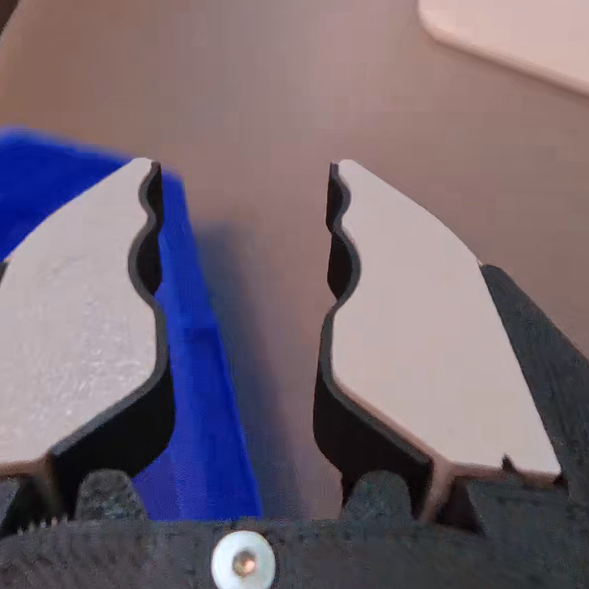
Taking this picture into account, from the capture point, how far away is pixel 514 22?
19.2cm

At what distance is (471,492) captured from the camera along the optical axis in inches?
2.65

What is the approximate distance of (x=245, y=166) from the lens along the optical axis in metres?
0.234

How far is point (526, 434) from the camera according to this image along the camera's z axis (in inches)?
2.87

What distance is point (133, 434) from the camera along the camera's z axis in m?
0.073

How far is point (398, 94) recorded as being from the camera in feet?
0.685

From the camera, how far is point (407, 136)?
208 mm

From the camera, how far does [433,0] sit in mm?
201
